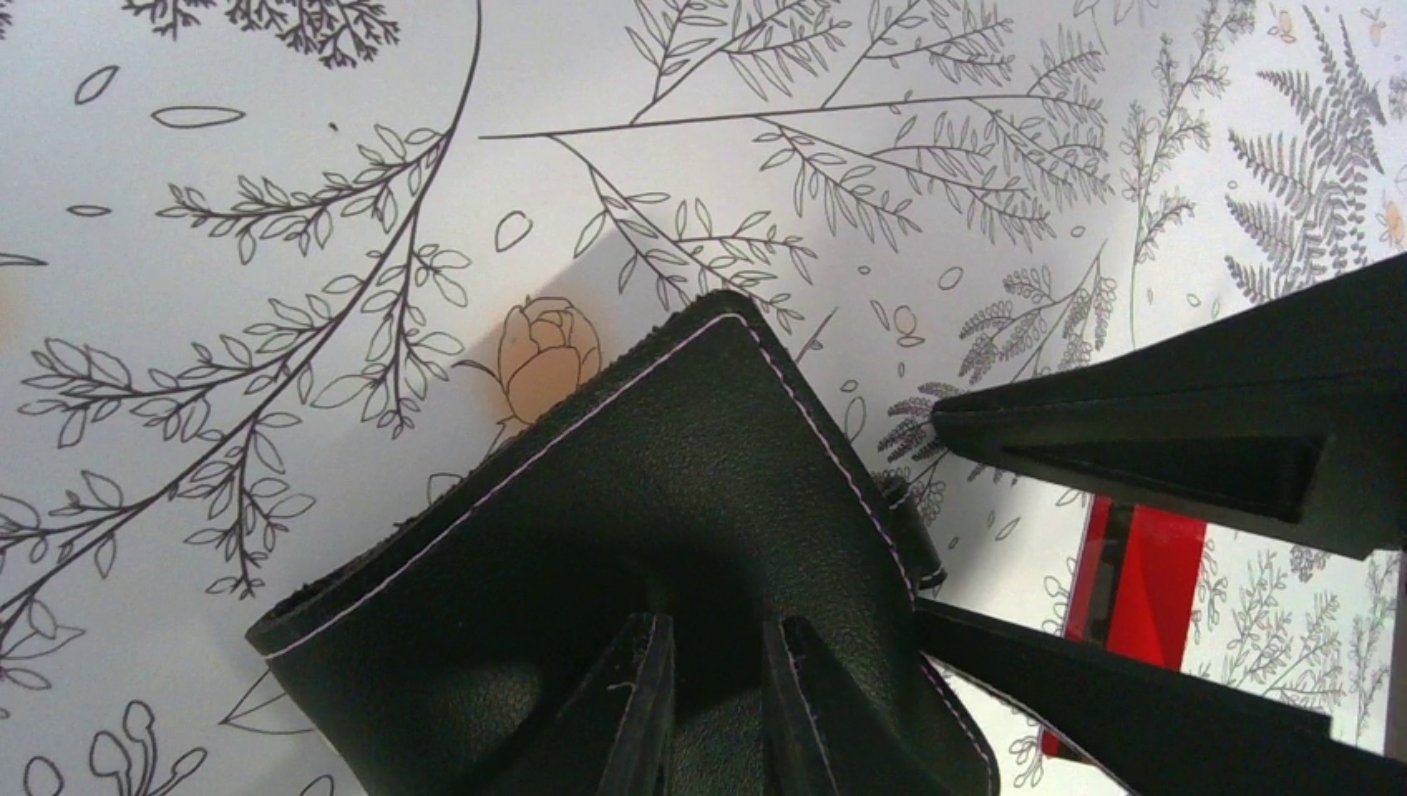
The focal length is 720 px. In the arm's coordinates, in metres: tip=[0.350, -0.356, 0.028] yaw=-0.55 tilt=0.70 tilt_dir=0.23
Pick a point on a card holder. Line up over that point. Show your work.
Card holder: at (664, 450)
Going straight down, the gripper lands at: (708, 648)
Gap right in the image ≈ -0.008 m
Gap up in the image ≈ 0.028 m
Image right, in the arm's axes = (cos(yaw), sin(yaw)) = (cos(-0.55), sin(-0.55)) = (0.853, -0.523)
Image up, in the arm's axes = (-sin(yaw), cos(yaw)) = (0.523, 0.853)
Move = gap right × image right + gap up × image up = -0.008 × (0.853, -0.523) + 0.028 × (0.523, 0.853) = (0.008, 0.028) m
New position = tip + move = (0.350, -0.356) + (0.008, 0.028) = (0.358, -0.328) m
Length of the move = √(0.008² + 0.028²) = 0.029 m
Lined up before moving (within 0.02 m)? 0.029 ≥ 0.02, so no
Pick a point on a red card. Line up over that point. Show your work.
Red card: at (1153, 572)
Going straight down, the gripper lands at: (708, 648)
Gap right in the image ≈ 0.145 m
Gap up in the image ≈ -0.011 m (measured in the arm's xy plane; from this camera angle, the point appears above the landing spot)
Image right, in the arm's axes = (cos(yaw), sin(yaw)) = (cos(-0.55), sin(-0.55)) = (0.853, -0.523)
Image up, in the arm's axes = (-sin(yaw), cos(yaw)) = (0.523, 0.853)
Move = gap right × image right + gap up × image up = 0.145 × (0.853, -0.523) + (-0.011) × (0.523, 0.853) = (0.118, -0.085) m
New position = tip + move = (0.350, -0.356) + (0.118, -0.085) = (0.468, -0.441) m
Length of the move = √(0.118² + (-0.085)²) = 0.145 m
Lined up before moving (within 0.02 m)? 0.145 ≥ 0.02, so no
